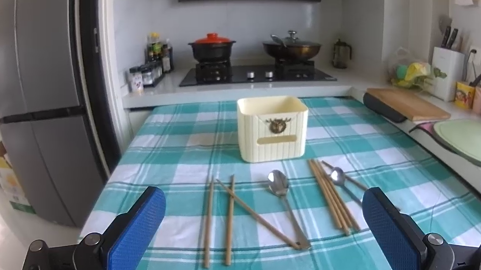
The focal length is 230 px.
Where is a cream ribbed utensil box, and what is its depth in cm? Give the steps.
Position in the image: (272, 125)
Opposite edges: (238, 130), (306, 126)
Size in pixels = √((306 − 238)² + (130 − 126)²) = 68 px
Real size ≈ 15.8 cm
Distance from the camera = focal length × real size ÷ size in pixels = 230 × 15.8 ÷ 68 = 53.4 cm
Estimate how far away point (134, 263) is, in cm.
7.1
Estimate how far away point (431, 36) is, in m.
0.875
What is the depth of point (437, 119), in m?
0.619
